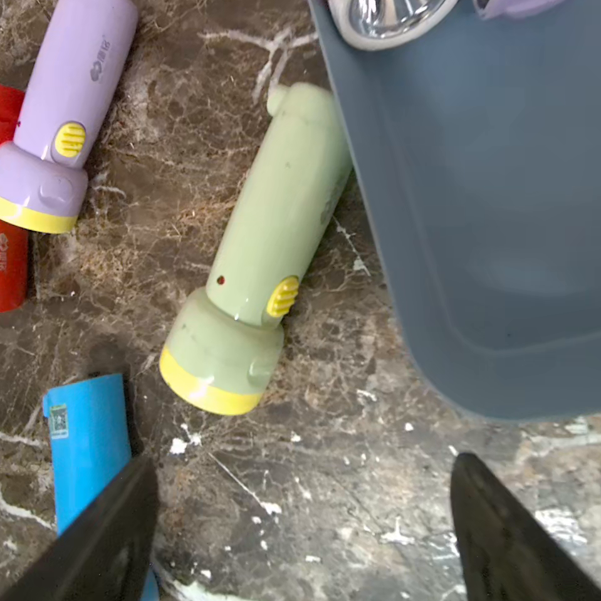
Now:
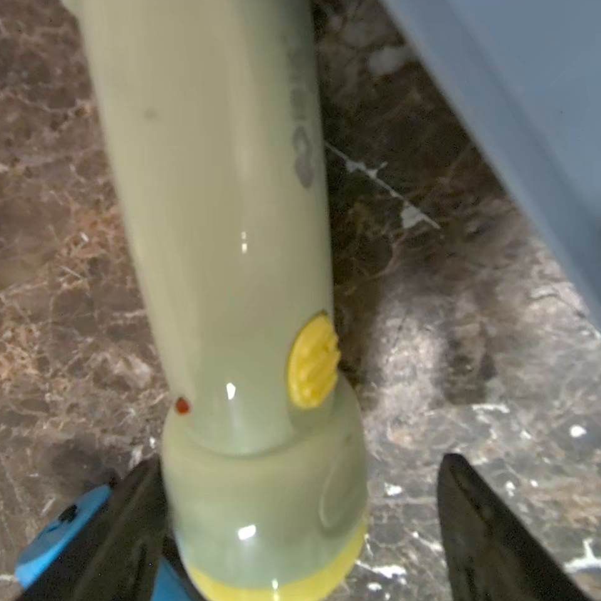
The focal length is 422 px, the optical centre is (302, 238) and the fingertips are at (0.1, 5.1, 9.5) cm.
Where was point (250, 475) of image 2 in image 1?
[232, 328]
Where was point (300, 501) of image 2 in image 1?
[247, 352]
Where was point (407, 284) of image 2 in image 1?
[345, 300]
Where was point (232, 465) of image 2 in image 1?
[227, 319]
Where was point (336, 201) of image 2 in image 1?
[327, 243]
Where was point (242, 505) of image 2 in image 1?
[224, 343]
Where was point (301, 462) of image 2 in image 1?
[256, 337]
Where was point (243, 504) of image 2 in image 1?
[225, 342]
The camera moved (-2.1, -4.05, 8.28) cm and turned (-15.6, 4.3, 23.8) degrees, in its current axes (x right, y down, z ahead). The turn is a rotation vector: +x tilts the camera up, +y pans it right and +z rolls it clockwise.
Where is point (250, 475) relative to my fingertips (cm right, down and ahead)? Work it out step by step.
Same point in image 1: (232, 328)
Lens distortion: small
Without the rotation = (232, 328) rotated by (15.6, -4.3, -23.8) degrees = (221, 242)
Shift in y = 242 - 475 = -233 px
Pixels from centre = 242 - 238 = 4 px
Depth = (focal length * move down - pixels from centre * move ahead) / shift = (422 * (-4.05) - 4 * 8.28) / (-233) = (-1709.1 - 33.12) / (-233) = -1742.22 / (-233) = 7.5 cm
Right of the camera: about -0.9 cm
Down from the camera: about 3.9 cm
From the fingertips = (right, down, depth) - fingertips = (-0.9, 3.9, 7.5) - (0.1, 5.1, 9.5) = (-1.0, -1.2, -2.0) cm
Between the fingers? no
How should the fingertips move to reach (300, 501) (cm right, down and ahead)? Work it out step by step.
Same point in image 1: (247, 352)
Lens distortion: small
Without the rotation = (247, 352) rotated by (15.6, -4.3, -23.8) degrees = (244, 256)
Shift in y = 256 - 501 = -245 px
Pixels from centre = 256 - 238 = 18 px
Depth = (focal length * move down - pixels from centre * move ahead) / shift = (422 * (-4.05) - 18 * 8.28) / (-245) = (-1709.1 - 149.04) / (-245) = -1858.14 / (-245) = 7.6 cm
Right of the camera: about 0.0 cm
Down from the camera: about 4.4 cm
From the fingertips = (right, down, depth) - fingertips = (0.0, 4.4, 7.6) - (0.1, 5.1, 9.5) = (-0.1, -0.7, -1.9) cm
Between the fingers? maybe
